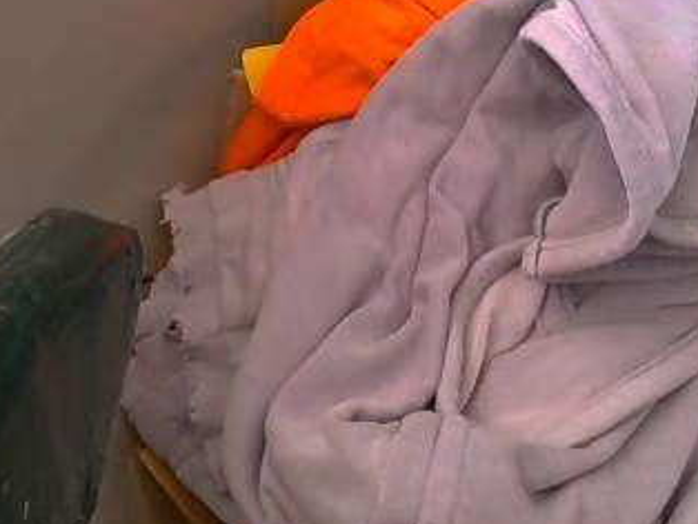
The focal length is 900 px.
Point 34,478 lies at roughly 74 mm from the camera.
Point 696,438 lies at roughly 279 mm from the camera.
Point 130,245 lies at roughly 93 mm from the camera.
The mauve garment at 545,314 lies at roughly 300 mm from the camera.
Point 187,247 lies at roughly 349 mm from the camera.
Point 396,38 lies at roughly 312 mm from the camera.
